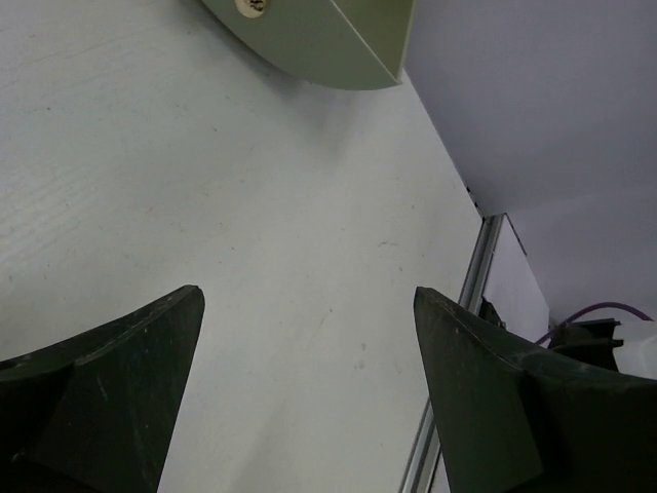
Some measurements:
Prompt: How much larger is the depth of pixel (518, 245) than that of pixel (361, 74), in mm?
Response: Something like 397 mm.

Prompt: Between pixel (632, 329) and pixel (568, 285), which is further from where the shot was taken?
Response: Pixel (568, 285) is further.

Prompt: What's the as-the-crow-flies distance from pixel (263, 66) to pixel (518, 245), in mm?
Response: 541 mm or so.

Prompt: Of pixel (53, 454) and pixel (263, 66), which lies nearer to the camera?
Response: Pixel (53, 454) is in front.

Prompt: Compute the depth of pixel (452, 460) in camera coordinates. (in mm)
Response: Estimated at 105 mm.

